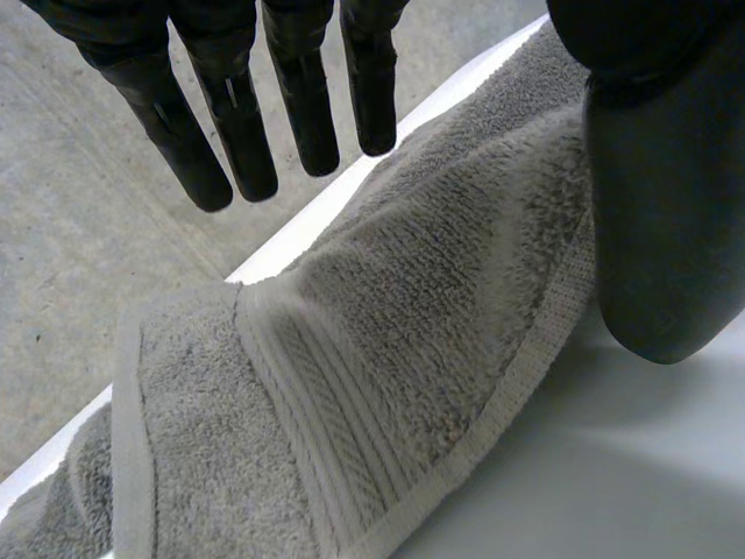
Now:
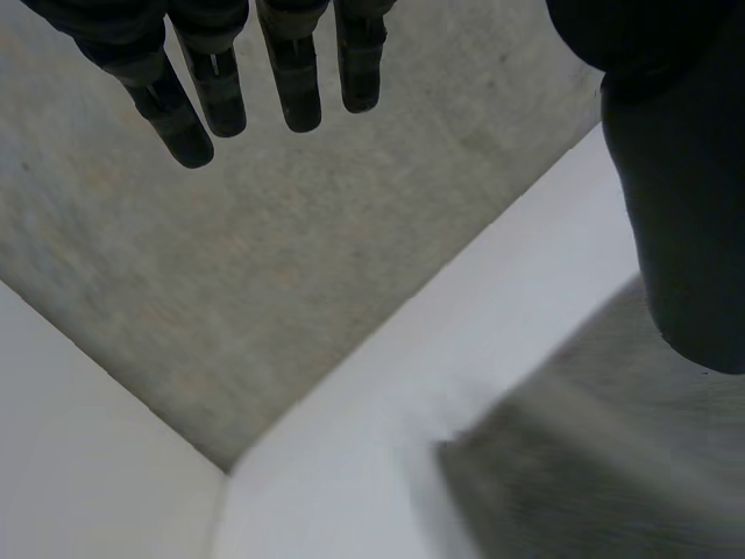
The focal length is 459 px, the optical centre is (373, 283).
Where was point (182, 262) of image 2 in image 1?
out of view
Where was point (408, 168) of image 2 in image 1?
[103, 238]
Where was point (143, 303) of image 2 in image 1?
out of view
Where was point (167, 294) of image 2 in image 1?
out of view
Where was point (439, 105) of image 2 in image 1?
[141, 174]
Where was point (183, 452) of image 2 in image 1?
out of view
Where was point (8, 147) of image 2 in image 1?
out of view
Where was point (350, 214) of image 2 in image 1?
[26, 290]
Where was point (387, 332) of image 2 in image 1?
[70, 427]
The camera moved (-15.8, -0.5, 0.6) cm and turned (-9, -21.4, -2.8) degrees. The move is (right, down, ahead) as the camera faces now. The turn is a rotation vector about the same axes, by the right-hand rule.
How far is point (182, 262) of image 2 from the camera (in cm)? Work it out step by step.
Match in image 1: out of view, so can't triangulate
Estimated depth ≈ 61.8 cm
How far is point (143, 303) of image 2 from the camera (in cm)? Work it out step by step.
Match in image 1: out of view, so can't triangulate
Estimated depth ≈ 61.8 cm
